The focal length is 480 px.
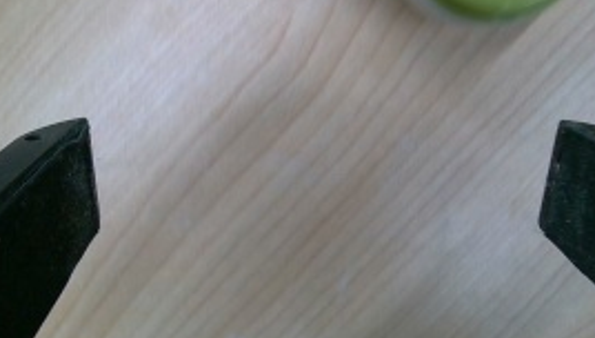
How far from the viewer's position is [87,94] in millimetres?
152

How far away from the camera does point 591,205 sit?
0.083 m

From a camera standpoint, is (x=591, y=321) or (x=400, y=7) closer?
(x=400, y=7)

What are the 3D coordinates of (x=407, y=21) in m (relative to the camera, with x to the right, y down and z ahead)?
(0.033, -0.045, 0.146)

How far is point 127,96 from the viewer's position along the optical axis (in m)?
0.153

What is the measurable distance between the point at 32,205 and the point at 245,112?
0.293 ft

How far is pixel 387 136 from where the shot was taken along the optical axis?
15.4cm

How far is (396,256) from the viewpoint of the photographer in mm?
162

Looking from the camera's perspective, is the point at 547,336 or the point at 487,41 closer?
the point at 487,41

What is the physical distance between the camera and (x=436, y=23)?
0.480 ft

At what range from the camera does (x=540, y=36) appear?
147 mm

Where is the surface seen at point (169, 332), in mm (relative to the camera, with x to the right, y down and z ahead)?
(-45, 57, 170)

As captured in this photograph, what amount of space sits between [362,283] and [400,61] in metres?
0.073

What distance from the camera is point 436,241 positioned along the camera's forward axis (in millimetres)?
161

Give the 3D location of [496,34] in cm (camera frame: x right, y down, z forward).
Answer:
(6.0, -4.1, 14.7)

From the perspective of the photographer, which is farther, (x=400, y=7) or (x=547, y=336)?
(x=547, y=336)

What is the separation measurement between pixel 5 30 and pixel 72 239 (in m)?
0.102

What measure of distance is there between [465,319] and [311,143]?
0.078 meters

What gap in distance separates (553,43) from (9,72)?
0.173 meters

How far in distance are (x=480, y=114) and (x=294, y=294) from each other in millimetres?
84

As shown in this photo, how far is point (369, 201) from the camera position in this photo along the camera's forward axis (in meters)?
0.159
